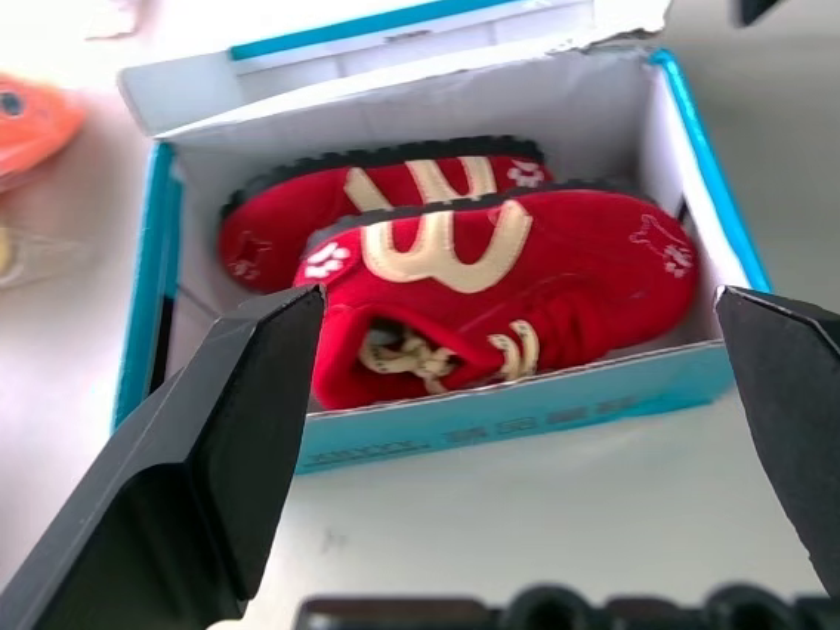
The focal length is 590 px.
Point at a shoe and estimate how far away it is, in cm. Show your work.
Pixel: (271, 216)
Edge pixels: (219, 253), (503, 137)
Apparent size = √((503 − 219)² + (253 − 137)²) = 307 px
Physical size ≈ 12.3 cm
Depth = focal length × physical size / apparent size = 590 × 12.3 / 307 = 23.6 cm
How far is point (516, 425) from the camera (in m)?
0.216
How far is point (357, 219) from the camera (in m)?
0.207
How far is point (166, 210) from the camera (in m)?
0.217
